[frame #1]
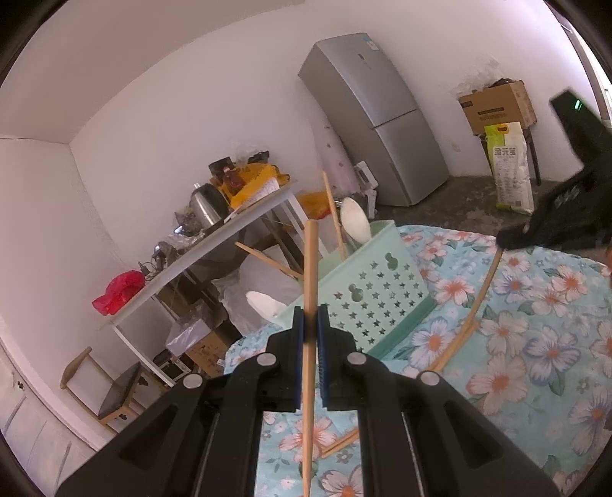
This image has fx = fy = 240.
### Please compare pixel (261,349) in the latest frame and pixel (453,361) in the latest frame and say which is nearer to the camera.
Pixel (453,361) in the latest frame

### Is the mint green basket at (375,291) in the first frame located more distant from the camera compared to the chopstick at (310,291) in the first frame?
Yes

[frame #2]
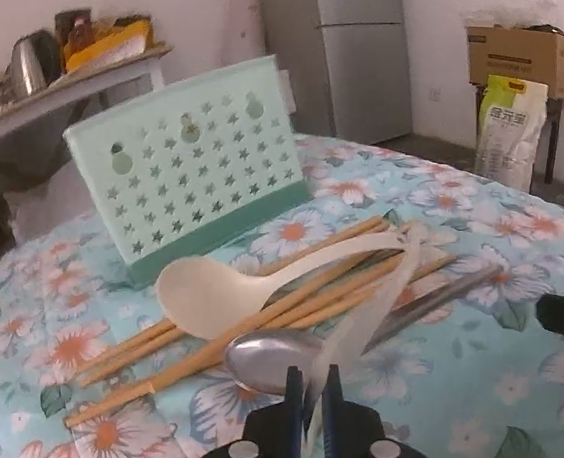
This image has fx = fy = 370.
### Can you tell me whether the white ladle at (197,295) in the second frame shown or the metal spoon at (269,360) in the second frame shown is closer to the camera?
The metal spoon

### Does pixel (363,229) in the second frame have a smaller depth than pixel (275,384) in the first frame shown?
No

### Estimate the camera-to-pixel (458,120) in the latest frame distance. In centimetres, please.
195.6 cm

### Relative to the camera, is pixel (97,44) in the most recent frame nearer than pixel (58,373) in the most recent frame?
No

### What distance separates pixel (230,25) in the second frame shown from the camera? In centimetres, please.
198.9 cm

